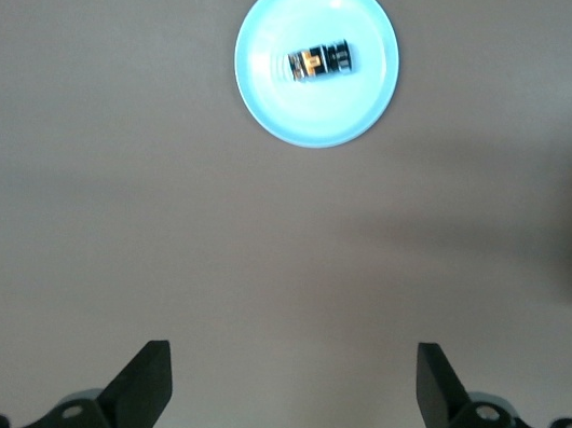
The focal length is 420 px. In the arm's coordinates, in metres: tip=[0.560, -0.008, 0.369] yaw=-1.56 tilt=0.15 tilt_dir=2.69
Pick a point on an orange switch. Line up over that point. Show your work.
Orange switch: pixel (319, 60)
Spot straight below the gripper: (332, 192)
Gap right in the image: about -0.009 m
Gap up in the image: about 0.153 m
Image right, in the arm's axes = (cos(yaw), sin(yaw)) = (cos(-1.56), sin(-1.56)) = (0.011, -1.000)
Image up, in the arm's axes = (-sin(yaw), cos(yaw)) = (1.000, 0.011)
Move = gap right * image right + gap up * image up = -0.009 * (0.011, -1.000) + 0.153 * (1.000, 0.011) = (0.153, 0.011) m
Target = tip + move = (0.560, -0.008) + (0.153, 0.011) = (0.713, 0.003) m
Distance to move = sqrt(0.153^2 + 0.011^2) = 0.153 m
Lined up to begin with (within 0.02 m)? 0.153 >= 0.02, so no
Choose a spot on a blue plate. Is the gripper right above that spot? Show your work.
Blue plate: pixel (371, 106)
Spot straight below the gripper: (332, 192)
Gap right in the image: about 0.048 m
Gap up in the image: about 0.104 m
Image right, in the arm's axes = (cos(yaw), sin(yaw)) = (cos(-1.56), sin(-1.56)) = (0.011, -1.000)
Image up, in the arm's axes = (-sin(yaw), cos(yaw)) = (1.000, 0.011)
Move = gap right * image right + gap up * image up = 0.048 * (0.011, -1.000) + 0.104 * (1.000, 0.011) = (0.105, -0.047) m
Target = tip + move = (0.560, -0.008) + (0.105, -0.047) = (0.665, -0.055) m
Distance to move = sqrt(0.105^2 + (-0.047)^2) = 0.115 m
Lined up (within 0.02 m)? 0.115 >= 0.02, so no
